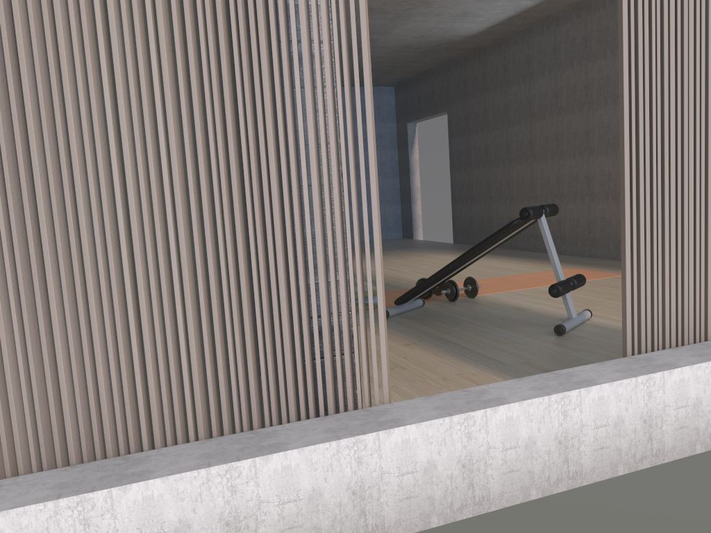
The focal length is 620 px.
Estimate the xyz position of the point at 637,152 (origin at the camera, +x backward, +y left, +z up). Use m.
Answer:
(-2.15, -0.99, 0.40)

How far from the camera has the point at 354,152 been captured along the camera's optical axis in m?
1.80

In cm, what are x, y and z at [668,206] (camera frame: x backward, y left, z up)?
(-223, -114, 22)

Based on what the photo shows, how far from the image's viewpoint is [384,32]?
7.35 meters

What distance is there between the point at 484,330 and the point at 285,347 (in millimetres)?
2292

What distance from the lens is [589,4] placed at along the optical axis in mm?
6546

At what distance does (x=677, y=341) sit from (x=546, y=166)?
550cm

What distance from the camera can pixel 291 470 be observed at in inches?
61.5

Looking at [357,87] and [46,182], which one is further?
[357,87]

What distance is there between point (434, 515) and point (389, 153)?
9.96m

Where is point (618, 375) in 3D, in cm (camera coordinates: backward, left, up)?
(-198, -84, -35)

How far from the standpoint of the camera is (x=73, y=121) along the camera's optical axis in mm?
1500

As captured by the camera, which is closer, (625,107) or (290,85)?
(290,85)

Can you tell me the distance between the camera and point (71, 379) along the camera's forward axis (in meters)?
1.57

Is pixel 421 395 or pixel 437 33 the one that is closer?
pixel 421 395

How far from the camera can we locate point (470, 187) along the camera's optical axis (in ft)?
29.9

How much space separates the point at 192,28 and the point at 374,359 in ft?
3.43

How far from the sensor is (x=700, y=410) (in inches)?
81.0

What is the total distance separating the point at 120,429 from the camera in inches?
63.2

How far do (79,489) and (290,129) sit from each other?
104 centimetres

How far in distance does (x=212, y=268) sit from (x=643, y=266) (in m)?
1.51

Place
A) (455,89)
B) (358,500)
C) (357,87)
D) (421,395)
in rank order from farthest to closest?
1. (455,89)
2. (421,395)
3. (357,87)
4. (358,500)

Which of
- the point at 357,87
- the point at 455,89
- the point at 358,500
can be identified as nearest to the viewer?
the point at 358,500
